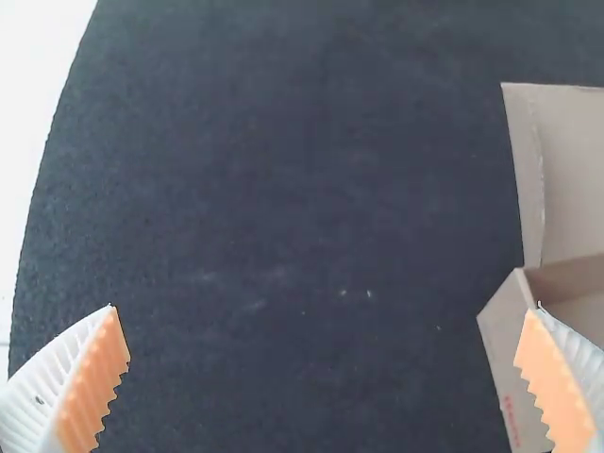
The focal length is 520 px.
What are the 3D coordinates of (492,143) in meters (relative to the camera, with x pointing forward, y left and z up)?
(0.502, -0.170, 0.094)

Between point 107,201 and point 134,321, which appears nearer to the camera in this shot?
point 134,321

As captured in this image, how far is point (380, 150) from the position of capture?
1.587ft

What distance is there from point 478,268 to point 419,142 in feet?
0.463

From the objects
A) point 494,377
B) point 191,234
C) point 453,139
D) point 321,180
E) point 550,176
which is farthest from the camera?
point 453,139

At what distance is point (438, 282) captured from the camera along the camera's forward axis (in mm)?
415

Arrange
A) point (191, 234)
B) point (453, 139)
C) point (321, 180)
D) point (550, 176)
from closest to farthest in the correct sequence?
point (550, 176), point (191, 234), point (321, 180), point (453, 139)

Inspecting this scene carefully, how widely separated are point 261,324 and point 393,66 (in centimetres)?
32.8

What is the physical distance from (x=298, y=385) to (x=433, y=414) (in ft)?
0.335

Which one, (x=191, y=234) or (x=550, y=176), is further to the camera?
(x=191, y=234)

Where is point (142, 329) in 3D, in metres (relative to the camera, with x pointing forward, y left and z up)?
(0.375, 0.141, -0.072)

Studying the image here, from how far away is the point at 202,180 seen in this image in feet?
1.480

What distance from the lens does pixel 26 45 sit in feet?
1.849

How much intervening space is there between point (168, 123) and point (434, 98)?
27.7cm

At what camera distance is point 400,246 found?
16.95 inches

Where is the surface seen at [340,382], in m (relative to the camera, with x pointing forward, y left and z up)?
(0.367, -0.011, -0.107)

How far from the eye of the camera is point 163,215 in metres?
0.429

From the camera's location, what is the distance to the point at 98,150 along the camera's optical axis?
18.24 inches

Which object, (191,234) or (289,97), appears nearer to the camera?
(191,234)

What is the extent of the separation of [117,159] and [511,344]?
1.252 ft

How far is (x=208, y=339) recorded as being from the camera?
1.235 ft

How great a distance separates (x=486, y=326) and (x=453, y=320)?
0.028 m

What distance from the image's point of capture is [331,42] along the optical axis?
567 mm
